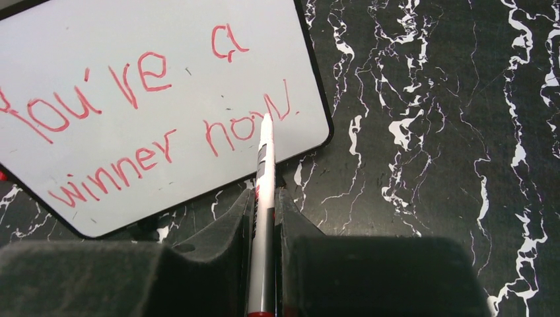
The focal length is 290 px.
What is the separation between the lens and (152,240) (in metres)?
0.32

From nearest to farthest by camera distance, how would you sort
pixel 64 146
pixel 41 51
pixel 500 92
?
pixel 41 51, pixel 64 146, pixel 500 92

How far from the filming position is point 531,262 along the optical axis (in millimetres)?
273

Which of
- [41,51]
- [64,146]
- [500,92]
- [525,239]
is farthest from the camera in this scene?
[500,92]

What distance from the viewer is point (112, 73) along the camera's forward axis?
229mm

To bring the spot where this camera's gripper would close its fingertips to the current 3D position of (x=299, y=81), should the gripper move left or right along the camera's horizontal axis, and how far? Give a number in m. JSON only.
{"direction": "right", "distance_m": 0.025}

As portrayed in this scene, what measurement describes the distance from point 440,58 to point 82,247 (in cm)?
42.4

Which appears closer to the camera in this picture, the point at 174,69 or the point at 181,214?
the point at 174,69

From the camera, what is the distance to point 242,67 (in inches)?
9.79

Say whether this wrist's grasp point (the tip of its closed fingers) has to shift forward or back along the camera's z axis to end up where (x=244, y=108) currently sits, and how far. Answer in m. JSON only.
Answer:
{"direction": "forward", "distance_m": 0.119}

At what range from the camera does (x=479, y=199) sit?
0.30 metres

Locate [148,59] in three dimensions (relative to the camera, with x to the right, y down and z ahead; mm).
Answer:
(-107, -82, 230)

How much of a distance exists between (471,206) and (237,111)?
0.26 metres

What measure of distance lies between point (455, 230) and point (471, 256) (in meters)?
0.03

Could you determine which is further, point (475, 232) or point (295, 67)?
point (475, 232)

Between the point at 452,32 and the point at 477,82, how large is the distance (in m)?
0.08

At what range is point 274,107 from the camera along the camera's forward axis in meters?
0.27

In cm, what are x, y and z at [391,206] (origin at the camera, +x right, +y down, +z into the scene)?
(12.0, 4.8, 30.7)

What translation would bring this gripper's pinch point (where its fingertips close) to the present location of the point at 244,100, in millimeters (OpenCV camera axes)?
(-26, -74, 115)

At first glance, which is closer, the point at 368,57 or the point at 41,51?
the point at 41,51

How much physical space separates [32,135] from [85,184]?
0.06 meters

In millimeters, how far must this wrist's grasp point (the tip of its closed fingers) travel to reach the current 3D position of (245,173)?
161

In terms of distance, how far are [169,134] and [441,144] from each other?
292mm

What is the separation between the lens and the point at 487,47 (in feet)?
1.18

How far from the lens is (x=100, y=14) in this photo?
0.680 feet

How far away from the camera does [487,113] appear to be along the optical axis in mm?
329

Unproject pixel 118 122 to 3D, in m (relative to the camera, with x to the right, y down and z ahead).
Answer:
(-0.143, -0.034, 0.251)
